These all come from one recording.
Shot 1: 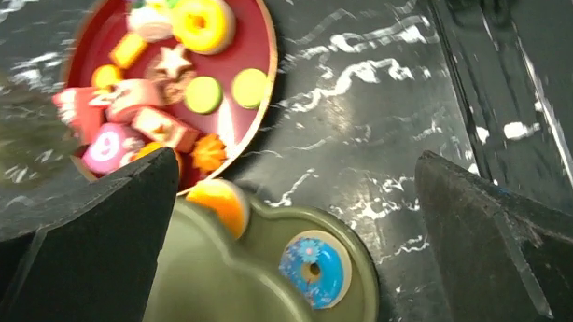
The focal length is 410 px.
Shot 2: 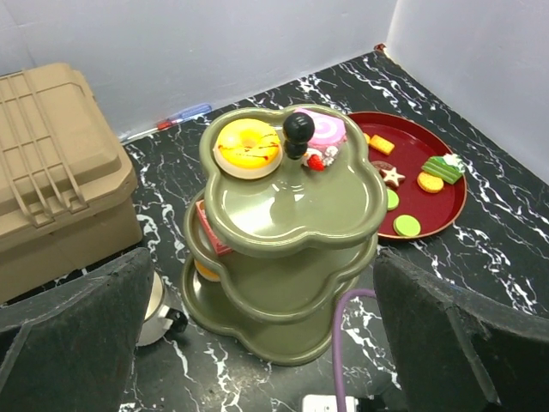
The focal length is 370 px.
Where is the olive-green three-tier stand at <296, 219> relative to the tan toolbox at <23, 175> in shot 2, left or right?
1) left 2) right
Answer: 2) right
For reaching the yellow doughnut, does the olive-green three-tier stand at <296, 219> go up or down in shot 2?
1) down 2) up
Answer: 2) up
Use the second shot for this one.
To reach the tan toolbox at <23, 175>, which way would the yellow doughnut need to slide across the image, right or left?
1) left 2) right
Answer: 1) left
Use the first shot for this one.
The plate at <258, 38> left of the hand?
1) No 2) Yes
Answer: 2) Yes
